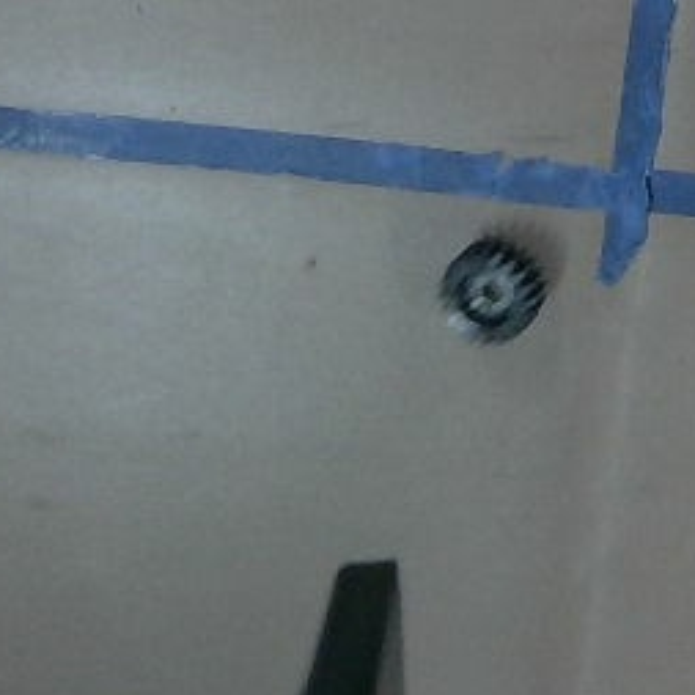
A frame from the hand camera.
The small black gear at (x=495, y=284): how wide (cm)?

Around 2.3 cm

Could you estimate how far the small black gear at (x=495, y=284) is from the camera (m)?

Around 0.288 m

